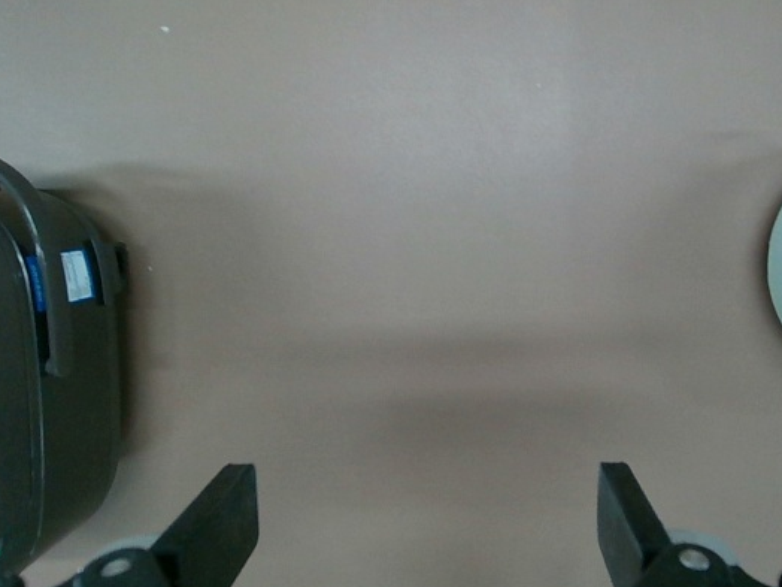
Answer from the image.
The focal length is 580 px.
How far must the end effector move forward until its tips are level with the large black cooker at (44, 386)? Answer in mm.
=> 292
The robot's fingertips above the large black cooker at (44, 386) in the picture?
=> no
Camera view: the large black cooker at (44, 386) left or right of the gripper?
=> left
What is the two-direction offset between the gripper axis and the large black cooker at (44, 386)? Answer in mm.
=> 330 to the left / 67 down
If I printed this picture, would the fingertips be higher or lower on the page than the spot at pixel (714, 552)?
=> higher
